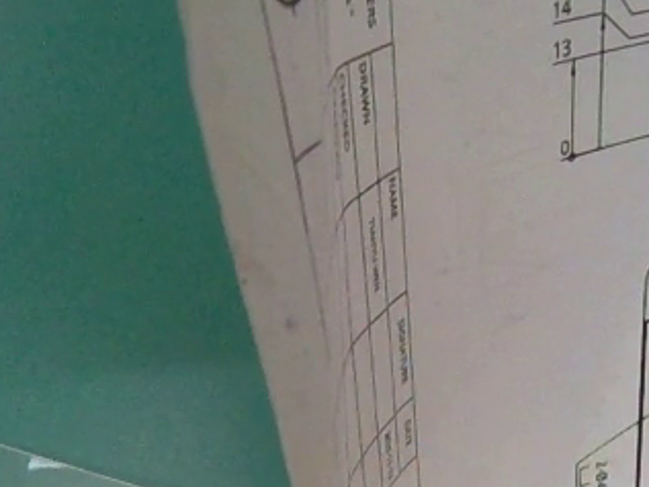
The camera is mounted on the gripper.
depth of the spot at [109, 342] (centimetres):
11.4
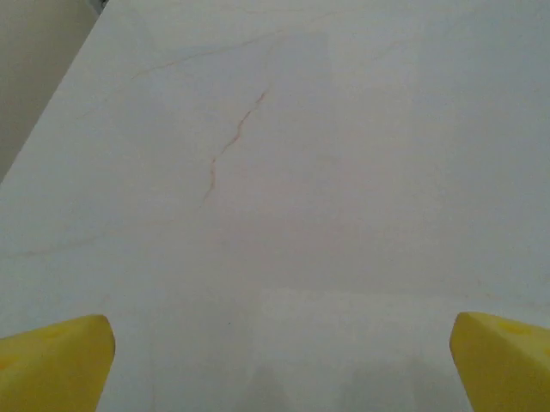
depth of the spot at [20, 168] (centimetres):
27.0
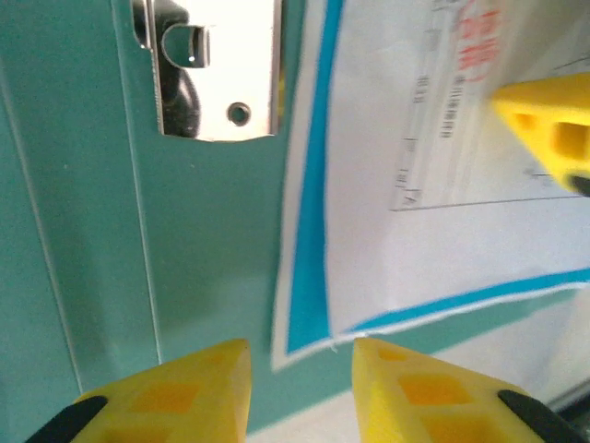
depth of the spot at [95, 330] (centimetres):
9.2
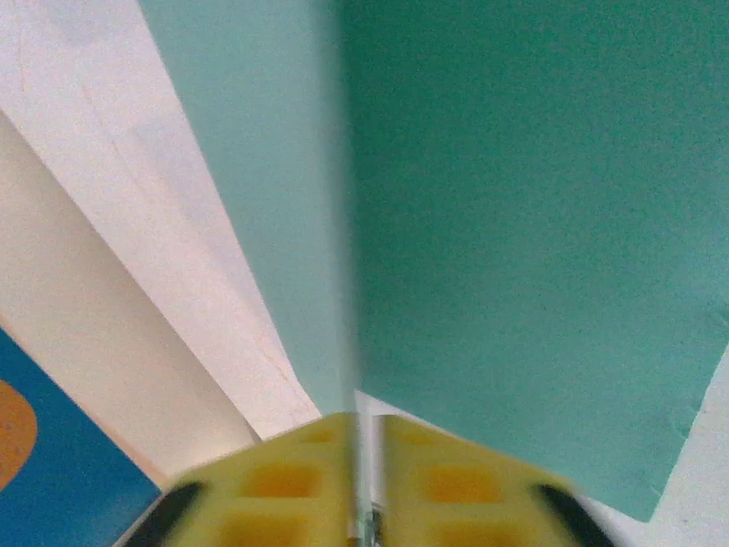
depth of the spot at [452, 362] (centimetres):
24.7
